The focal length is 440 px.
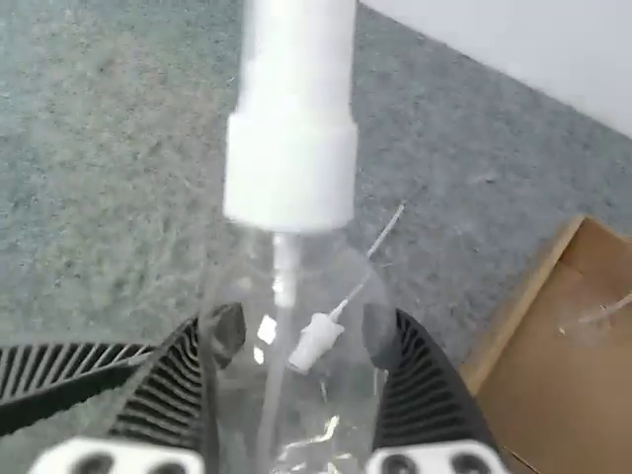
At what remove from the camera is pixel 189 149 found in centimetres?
38.7

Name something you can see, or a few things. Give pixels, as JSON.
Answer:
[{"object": "clear bottle", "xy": [247, 335]}]

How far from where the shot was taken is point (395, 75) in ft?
1.554

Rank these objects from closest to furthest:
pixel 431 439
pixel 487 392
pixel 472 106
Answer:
pixel 431 439 < pixel 487 392 < pixel 472 106

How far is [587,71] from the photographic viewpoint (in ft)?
1.499

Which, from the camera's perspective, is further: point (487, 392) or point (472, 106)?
point (472, 106)

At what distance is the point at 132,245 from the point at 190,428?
0.281 metres

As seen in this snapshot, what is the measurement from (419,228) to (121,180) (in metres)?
0.250

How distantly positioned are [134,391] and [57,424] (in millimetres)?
235

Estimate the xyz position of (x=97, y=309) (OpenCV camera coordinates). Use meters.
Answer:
(-0.159, 0.050, 0.313)

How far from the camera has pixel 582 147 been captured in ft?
1.465

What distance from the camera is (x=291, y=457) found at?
0.335 feet

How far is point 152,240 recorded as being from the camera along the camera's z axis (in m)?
0.343

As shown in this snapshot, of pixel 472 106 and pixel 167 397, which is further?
pixel 472 106

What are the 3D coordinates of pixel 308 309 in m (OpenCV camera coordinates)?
(-0.004, 0.016, 0.099)

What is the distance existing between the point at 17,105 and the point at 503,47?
481 mm

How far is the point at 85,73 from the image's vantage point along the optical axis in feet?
1.371

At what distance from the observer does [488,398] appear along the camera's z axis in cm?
31.9
